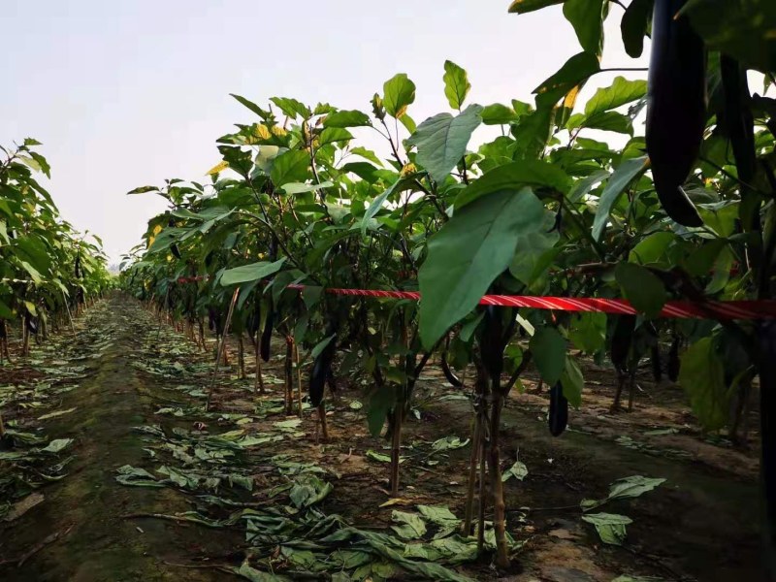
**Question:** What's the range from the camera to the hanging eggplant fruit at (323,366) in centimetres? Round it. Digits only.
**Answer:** 219

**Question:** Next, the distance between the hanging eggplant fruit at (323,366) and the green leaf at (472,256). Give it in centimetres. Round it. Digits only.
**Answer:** 127

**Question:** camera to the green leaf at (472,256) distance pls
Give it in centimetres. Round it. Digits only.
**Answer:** 99

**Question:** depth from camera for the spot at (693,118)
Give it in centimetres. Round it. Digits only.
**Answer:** 94

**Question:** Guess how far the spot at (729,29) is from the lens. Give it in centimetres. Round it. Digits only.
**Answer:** 92

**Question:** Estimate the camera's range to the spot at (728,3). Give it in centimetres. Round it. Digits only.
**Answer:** 91

